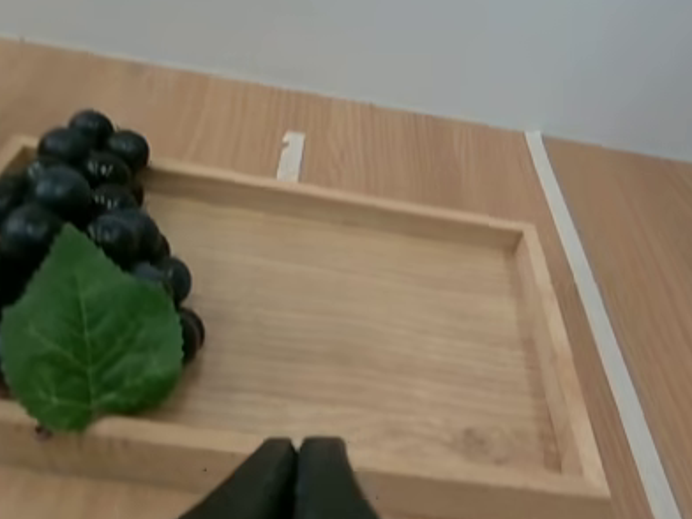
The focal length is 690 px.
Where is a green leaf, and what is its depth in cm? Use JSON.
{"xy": [90, 334], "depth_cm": 21.1}
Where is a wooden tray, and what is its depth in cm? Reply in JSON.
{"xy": [394, 327], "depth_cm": 29.8}
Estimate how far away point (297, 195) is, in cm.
33.4
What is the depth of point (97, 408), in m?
0.214
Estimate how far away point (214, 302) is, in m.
0.287
